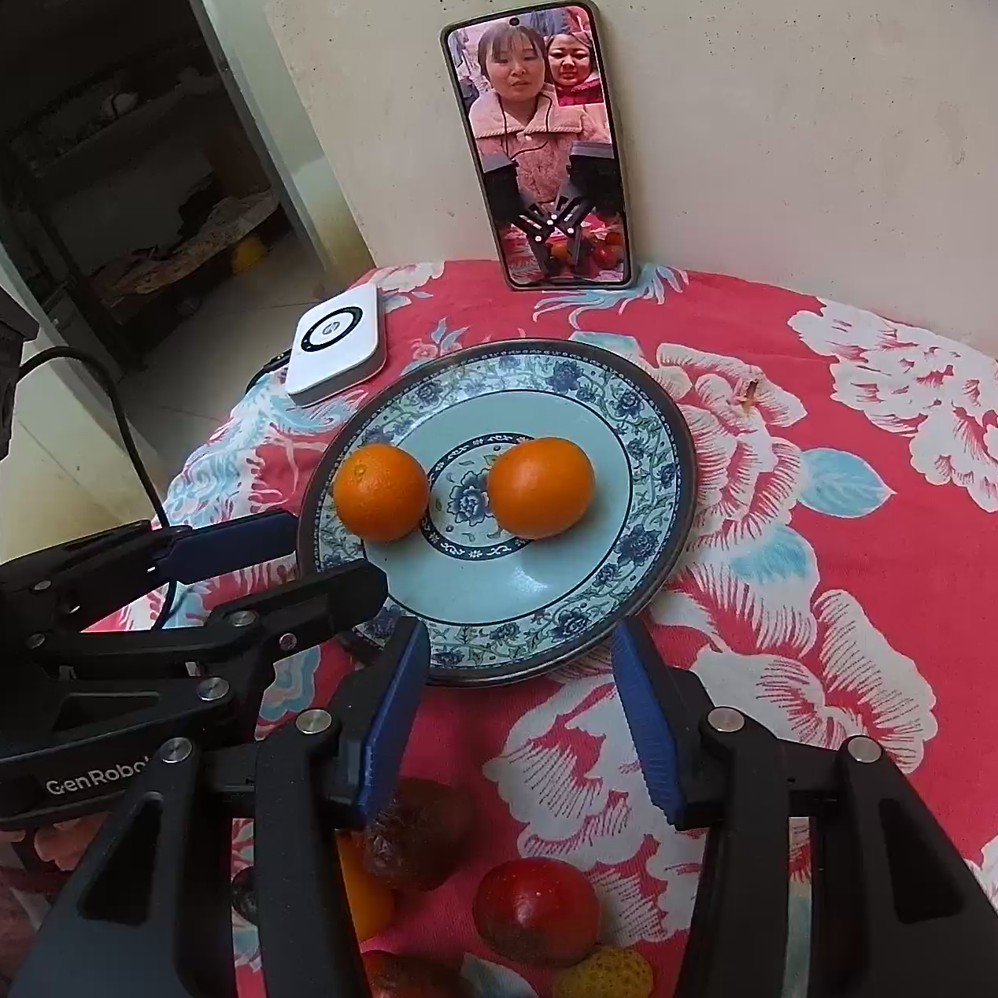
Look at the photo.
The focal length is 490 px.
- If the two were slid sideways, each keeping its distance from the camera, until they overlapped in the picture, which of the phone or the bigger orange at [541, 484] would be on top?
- The bigger orange
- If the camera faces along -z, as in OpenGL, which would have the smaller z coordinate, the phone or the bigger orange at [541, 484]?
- The phone
